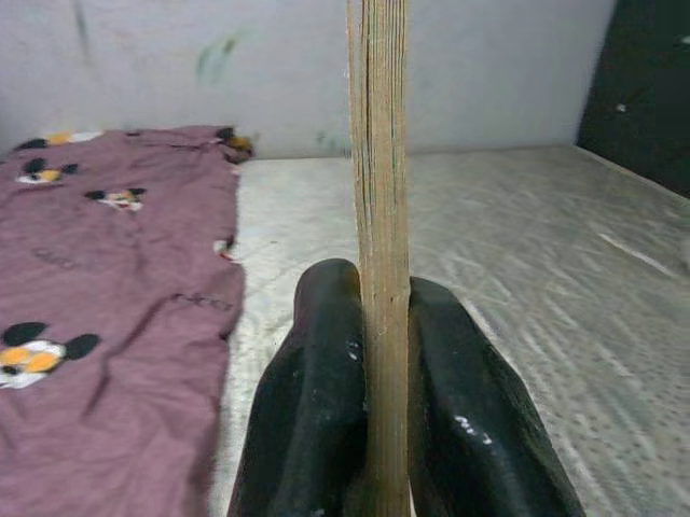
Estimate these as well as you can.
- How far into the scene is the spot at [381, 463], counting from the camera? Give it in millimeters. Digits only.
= 79
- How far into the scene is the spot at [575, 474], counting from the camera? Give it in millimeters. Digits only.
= 457
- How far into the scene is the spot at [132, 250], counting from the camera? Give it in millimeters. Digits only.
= 786
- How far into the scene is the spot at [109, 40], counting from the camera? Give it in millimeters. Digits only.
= 1084
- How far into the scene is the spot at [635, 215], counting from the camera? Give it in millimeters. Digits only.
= 1000
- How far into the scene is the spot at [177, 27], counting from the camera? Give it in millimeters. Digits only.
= 1098
